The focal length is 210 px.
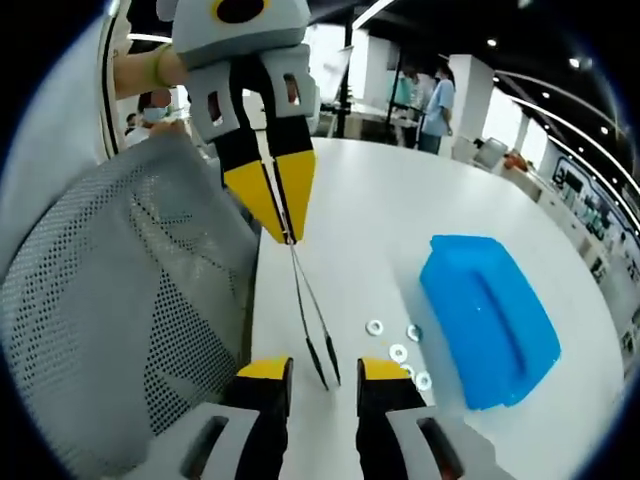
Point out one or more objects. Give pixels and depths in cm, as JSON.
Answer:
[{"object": "tweezers", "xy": [331, 350], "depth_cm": 15.1}, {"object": "container", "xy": [490, 320], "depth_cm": 17.3}]

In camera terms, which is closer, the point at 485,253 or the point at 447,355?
the point at 447,355

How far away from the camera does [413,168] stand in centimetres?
47.6

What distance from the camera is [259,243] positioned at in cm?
23.2

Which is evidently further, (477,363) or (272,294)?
(272,294)

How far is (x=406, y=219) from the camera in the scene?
29.4 cm

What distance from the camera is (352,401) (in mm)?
125

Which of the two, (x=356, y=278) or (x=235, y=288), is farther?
(x=356, y=278)

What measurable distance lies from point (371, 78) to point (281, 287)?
4.31m

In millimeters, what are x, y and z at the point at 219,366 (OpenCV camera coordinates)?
(-76, 82, 127)

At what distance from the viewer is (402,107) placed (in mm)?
1332

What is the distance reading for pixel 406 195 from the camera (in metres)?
0.35

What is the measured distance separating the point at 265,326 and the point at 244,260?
0.07 metres

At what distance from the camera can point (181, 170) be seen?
137mm

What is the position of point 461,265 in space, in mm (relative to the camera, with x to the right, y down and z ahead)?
(163, 12, 210)

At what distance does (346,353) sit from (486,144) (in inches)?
93.30

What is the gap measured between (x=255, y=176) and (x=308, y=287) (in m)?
0.12

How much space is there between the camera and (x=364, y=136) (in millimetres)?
2278
